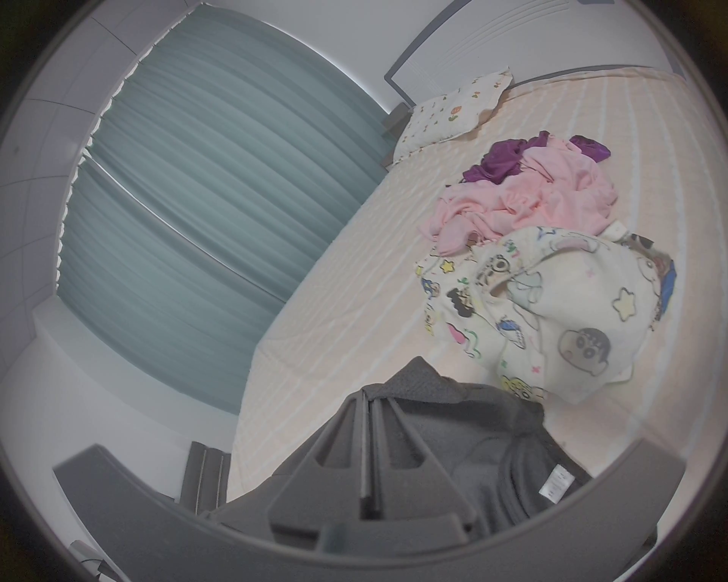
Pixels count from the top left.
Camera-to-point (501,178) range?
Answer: 24.7 centimetres
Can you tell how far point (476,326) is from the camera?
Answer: 20.0 centimetres
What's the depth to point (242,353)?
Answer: 163.4 centimetres
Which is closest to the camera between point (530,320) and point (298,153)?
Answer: point (530,320)
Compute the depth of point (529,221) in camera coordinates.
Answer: 15.9 centimetres
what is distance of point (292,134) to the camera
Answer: 110.4 centimetres
